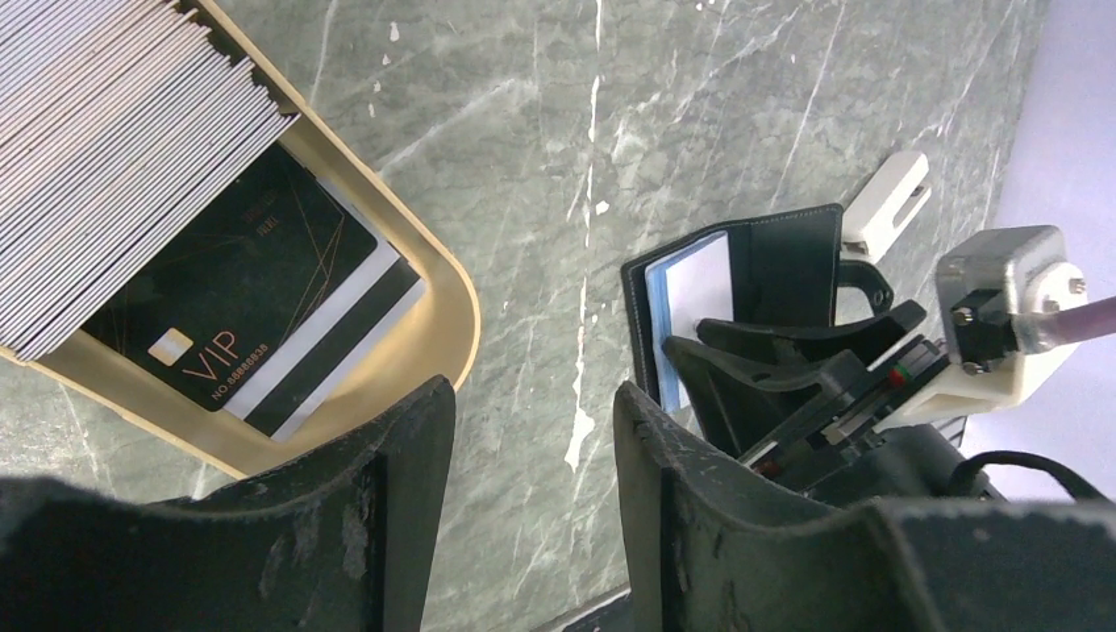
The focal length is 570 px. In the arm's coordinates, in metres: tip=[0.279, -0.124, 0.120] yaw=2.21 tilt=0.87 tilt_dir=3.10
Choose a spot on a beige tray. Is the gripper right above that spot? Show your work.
Beige tray: at (428, 348)
Going straight down, the gripper lands at: (387, 307)
Offset right in the picture ≈ 0.013 m
Offset up in the picture ≈ -0.017 m
Picture right, in the arm's axes = (cos(yaw), sin(yaw)) = (cos(2.21), sin(2.21)) = (-0.597, 0.803)
Picture up, in the arm's axes = (-sin(yaw), cos(yaw)) = (-0.803, -0.597)
Move = offset right × picture right + offset up × picture up = 0.013 × (-0.597, 0.803) + (-0.017) × (-0.803, -0.597) = (0.006, 0.021) m
Target = tip + move = (0.279, -0.124) + (0.006, 0.021) = (0.285, -0.103) m
Length of the move = √(0.006² + 0.021²) = 0.022 m
Lined up (within 0.02 m)? 0.022 ≥ 0.02, so no
